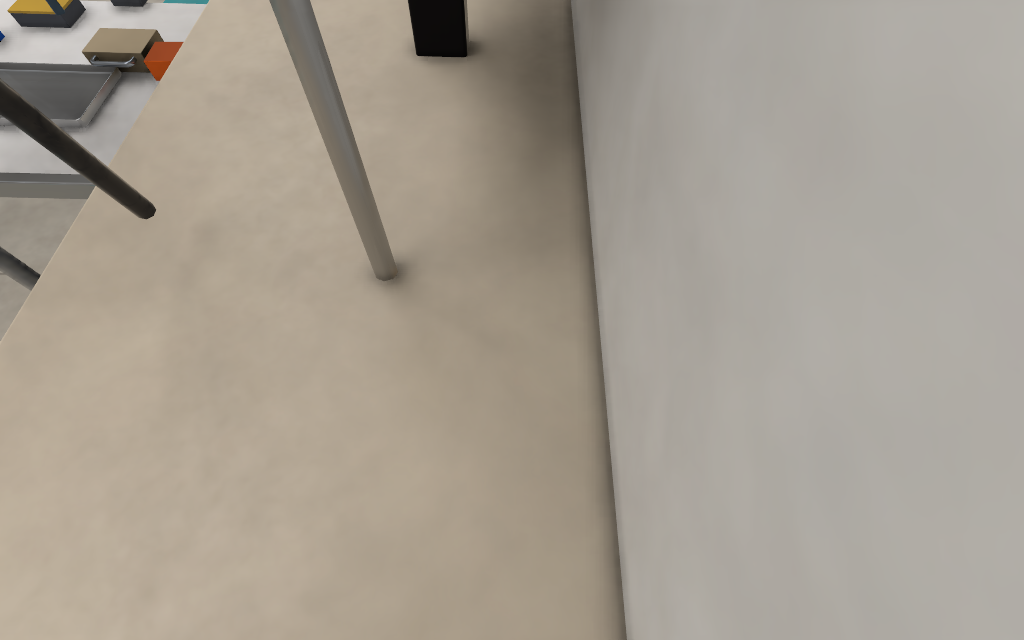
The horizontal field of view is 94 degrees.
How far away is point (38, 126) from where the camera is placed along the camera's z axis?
0.543 meters

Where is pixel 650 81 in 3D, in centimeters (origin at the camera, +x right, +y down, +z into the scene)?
(14.5, -25.0, 50.4)

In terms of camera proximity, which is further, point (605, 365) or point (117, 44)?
point (117, 44)

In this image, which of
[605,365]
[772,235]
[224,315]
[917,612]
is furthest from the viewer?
[224,315]

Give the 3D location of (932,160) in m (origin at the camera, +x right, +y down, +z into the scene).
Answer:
(0.144, -0.055, 0.165)

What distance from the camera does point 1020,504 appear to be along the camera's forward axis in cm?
13.5

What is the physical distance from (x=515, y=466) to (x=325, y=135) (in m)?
0.475

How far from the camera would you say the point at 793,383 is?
0.242 meters

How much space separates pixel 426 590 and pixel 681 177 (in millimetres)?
537

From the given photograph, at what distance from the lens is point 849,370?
20.3 cm

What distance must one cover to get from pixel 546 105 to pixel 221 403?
0.834m

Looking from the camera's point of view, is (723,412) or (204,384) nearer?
(723,412)

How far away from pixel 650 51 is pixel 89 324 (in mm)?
887

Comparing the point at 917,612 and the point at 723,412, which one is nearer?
the point at 917,612

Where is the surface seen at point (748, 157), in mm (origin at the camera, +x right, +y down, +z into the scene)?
(144, -99, 293)

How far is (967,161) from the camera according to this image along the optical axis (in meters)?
0.152

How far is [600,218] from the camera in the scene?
765 mm

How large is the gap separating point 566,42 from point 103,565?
128.2 cm

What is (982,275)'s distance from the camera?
147 mm

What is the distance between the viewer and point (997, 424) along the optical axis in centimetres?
14.1

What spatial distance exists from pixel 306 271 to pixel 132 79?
83.8 centimetres

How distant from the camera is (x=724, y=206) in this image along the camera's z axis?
1.063 feet

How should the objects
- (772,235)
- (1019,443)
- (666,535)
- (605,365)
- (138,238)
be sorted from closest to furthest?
(1019,443), (772,235), (666,535), (605,365), (138,238)
